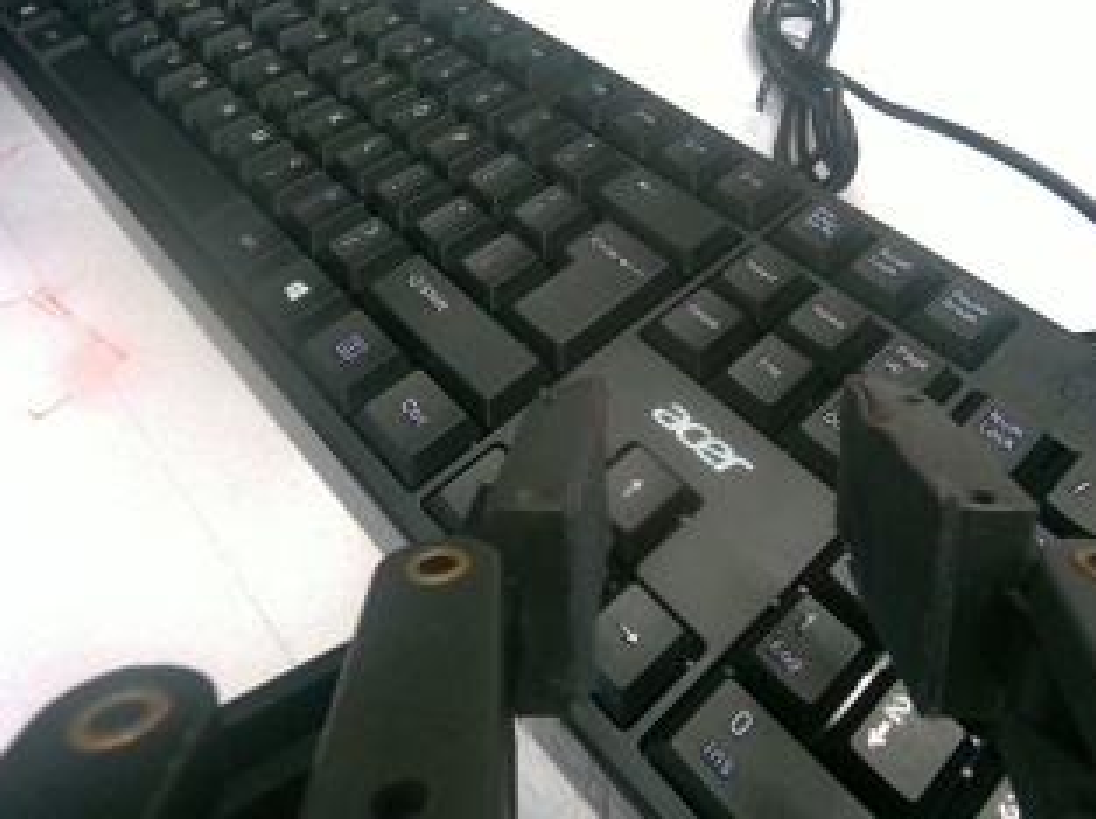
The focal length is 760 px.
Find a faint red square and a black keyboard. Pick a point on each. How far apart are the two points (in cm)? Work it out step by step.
Faint red square: at (26, 348), depth ≈ 18.9 cm
Black keyboard: at (460, 225), depth ≈ 18.1 cm
Difference in the image plane ≈ 11.5 cm
Depth difference = 18.9 − 18.1 = 0.8 cm
Straight-line distance = √(difference in the image plane² + depth difference²) = √(11.5² + 0.8²) = 11.5 cm
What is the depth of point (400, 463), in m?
0.146
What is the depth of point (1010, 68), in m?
0.258
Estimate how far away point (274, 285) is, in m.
0.174
